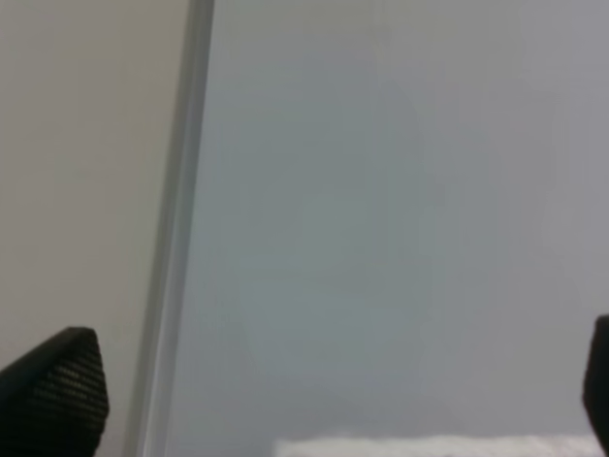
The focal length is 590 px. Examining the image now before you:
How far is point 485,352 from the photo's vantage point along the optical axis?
34.5 centimetres

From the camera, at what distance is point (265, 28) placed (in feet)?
1.645

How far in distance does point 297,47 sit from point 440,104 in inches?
5.03

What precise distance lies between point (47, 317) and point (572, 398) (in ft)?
1.008

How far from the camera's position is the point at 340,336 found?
35.2 cm

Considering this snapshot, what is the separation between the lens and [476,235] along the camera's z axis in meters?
0.393

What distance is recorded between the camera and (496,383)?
333 mm

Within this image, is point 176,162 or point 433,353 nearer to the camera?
point 433,353

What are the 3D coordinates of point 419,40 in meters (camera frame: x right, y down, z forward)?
(0.094, -0.154, 0.487)

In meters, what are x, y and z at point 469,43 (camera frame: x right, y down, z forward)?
(0.135, -0.151, 0.486)

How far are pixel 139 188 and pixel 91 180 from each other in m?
0.035

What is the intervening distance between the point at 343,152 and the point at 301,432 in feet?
0.667

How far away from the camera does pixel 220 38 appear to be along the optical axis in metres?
0.501

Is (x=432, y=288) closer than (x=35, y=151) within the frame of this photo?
Yes

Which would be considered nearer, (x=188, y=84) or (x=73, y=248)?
(x=73, y=248)

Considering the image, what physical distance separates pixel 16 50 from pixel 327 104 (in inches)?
10.01

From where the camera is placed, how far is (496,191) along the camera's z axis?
16.22 inches

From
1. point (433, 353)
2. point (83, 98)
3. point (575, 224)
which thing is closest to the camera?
point (433, 353)

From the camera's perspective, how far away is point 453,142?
43.5cm

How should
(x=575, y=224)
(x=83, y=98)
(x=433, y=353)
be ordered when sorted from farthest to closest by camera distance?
(x=83, y=98), (x=575, y=224), (x=433, y=353)

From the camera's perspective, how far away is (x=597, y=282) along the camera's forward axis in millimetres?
374

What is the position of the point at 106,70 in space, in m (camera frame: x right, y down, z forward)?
(-0.160, -0.128, 0.480)

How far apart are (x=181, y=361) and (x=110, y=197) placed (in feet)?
0.457
